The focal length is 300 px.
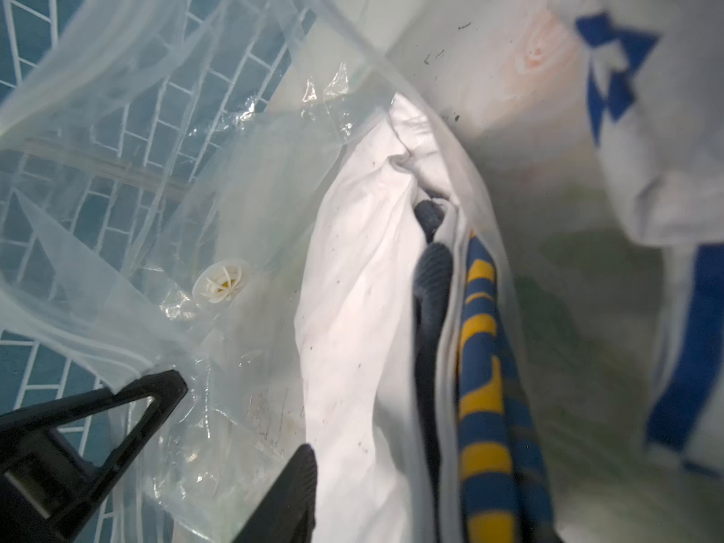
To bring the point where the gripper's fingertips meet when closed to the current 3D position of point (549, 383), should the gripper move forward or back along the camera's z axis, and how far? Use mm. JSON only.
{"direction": "forward", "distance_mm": 20}

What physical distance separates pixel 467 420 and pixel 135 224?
818 millimetres

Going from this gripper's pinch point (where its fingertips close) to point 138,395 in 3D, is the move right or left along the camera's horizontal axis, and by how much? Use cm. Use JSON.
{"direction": "left", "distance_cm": 13.4}

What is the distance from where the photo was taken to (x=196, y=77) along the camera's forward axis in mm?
535

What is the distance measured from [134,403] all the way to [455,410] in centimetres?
19.4

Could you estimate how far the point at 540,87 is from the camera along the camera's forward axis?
139 millimetres

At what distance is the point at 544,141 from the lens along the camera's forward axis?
13.3 centimetres

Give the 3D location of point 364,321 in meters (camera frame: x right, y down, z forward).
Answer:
(0.003, 0.026, 0.168)

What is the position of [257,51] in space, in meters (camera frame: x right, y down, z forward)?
(-0.160, -0.319, 0.499)

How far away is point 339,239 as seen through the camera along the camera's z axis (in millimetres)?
205

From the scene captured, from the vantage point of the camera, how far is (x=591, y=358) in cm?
10.4

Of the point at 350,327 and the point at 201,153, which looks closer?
the point at 350,327

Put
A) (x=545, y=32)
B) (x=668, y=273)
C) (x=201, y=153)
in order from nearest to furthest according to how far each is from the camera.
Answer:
(x=668, y=273) < (x=545, y=32) < (x=201, y=153)

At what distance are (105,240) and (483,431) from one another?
0.809m

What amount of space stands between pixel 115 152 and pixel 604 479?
2.855ft

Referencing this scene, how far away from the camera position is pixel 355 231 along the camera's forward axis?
19.2 cm

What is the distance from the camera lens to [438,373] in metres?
0.091

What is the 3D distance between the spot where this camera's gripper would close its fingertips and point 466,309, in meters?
0.048

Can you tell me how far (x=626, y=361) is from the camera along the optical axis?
9.5cm

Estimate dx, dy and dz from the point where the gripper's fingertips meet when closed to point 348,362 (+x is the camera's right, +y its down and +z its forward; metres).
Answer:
(-0.016, -0.004, 0.083)

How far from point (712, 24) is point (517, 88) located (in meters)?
0.070

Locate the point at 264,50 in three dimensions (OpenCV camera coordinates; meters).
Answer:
(-0.148, -0.321, 0.497)

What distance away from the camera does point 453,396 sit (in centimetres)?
8.5

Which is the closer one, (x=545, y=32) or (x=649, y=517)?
(x=649, y=517)

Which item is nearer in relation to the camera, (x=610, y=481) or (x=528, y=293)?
(x=610, y=481)

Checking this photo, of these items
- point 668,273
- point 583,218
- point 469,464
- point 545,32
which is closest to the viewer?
point 469,464

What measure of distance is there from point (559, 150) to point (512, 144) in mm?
24
